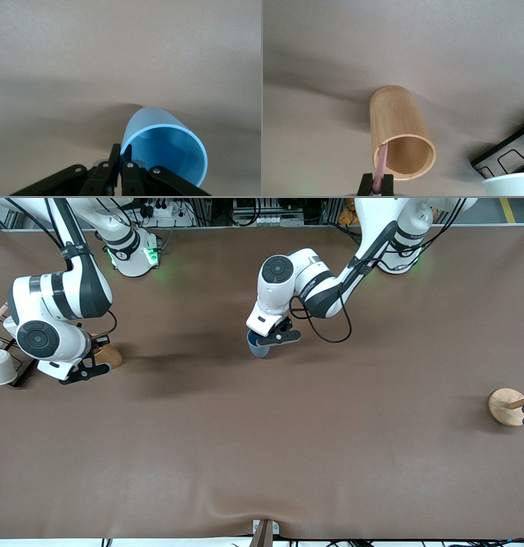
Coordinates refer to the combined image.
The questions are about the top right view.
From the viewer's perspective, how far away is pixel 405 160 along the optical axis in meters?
0.29

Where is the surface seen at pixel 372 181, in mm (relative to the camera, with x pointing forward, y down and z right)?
(147, 62, -16)

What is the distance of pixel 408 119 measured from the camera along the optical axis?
0.25 metres

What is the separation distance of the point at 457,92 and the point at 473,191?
1.025 feet

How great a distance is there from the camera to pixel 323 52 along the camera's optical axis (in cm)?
29.7

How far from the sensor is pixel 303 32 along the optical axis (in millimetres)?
281

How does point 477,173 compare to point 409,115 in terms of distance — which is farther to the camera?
point 477,173

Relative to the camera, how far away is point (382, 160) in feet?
0.61

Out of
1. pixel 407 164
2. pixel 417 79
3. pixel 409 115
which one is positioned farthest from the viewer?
pixel 417 79

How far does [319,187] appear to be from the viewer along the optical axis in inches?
17.35

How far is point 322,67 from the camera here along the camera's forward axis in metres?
0.31

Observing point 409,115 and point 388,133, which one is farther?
point 409,115

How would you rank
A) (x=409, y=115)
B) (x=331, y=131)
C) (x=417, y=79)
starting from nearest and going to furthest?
(x=409, y=115) < (x=417, y=79) < (x=331, y=131)

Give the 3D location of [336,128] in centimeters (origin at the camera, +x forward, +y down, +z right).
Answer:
(36.7, 5.5, -10.3)

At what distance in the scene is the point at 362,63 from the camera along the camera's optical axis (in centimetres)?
31.3

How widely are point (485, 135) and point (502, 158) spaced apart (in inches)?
3.22

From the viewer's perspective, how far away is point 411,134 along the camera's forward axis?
22.9cm

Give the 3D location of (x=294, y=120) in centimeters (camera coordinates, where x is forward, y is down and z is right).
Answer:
(34.8, 3.9, -17.0)

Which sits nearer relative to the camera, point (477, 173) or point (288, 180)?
point (288, 180)

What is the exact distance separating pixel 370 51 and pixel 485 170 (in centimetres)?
37.3

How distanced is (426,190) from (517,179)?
22.0 cm

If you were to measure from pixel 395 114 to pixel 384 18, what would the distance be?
0.13 metres

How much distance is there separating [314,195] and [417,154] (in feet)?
1.01
